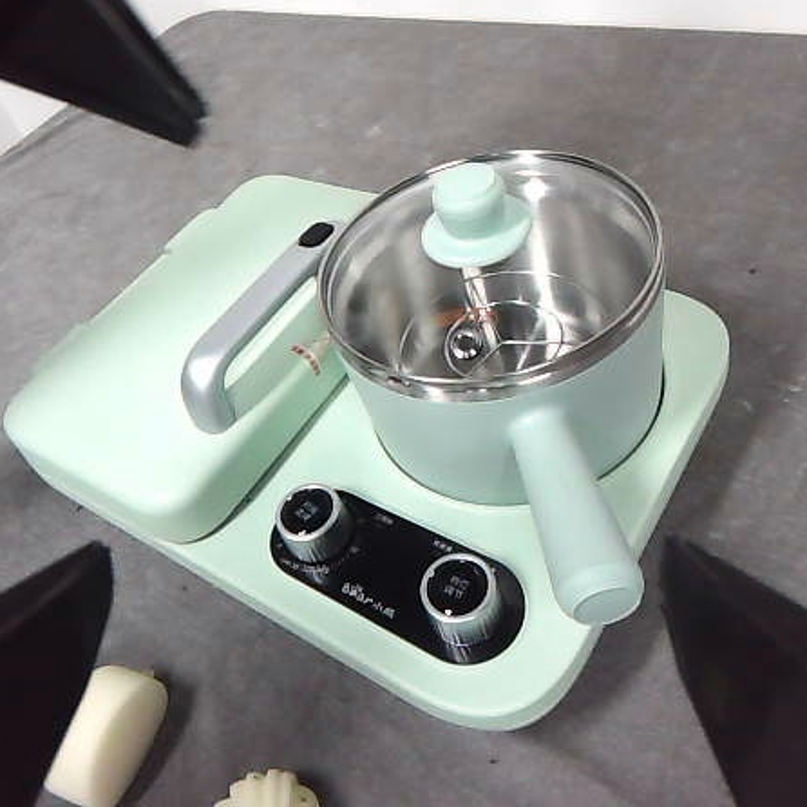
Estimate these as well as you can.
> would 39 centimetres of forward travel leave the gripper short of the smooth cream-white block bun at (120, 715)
No.
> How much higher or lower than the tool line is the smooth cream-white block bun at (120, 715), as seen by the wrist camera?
22.5 centimetres down.
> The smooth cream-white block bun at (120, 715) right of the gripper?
No.
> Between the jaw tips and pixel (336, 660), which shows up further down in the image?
Pixel (336, 660).
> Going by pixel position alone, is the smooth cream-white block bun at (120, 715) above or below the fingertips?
Below.
